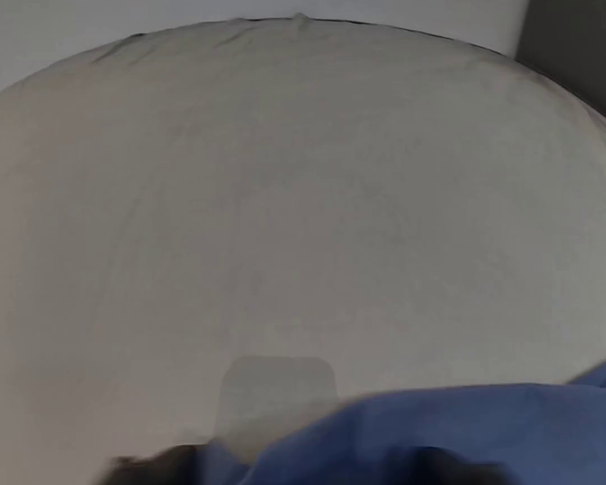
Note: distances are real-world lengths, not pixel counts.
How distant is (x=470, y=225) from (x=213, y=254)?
0.157 metres

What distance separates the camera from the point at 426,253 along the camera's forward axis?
0.169 metres

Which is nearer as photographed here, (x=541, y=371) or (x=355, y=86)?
(x=541, y=371)

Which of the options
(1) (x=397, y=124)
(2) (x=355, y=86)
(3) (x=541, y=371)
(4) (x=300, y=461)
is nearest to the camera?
(4) (x=300, y=461)

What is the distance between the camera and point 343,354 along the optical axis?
0.415ft

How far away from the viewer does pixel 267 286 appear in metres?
0.150

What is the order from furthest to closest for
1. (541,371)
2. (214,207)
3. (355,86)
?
1. (355,86)
2. (214,207)
3. (541,371)

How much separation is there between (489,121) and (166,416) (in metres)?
0.412

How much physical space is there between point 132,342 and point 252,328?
2.24 inches

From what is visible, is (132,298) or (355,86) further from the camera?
(355,86)

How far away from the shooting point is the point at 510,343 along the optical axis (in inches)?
5.09

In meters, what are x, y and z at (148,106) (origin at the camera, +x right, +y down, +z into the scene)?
(-0.174, -0.164, 0.326)

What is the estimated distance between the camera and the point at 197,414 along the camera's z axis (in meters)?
0.106

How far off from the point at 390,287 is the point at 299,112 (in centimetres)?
20.9

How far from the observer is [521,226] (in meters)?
0.192

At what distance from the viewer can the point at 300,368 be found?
122 millimetres

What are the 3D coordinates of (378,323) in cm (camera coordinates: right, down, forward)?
(3.4, 3.6, 13.7)

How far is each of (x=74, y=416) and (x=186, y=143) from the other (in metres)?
0.219

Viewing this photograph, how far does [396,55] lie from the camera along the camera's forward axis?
0.524m

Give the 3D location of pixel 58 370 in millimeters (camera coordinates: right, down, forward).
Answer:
(-118, 54, 114)

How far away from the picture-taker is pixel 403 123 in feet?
0.950

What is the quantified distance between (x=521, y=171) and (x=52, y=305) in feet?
1.208

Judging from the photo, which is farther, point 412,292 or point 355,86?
point 355,86
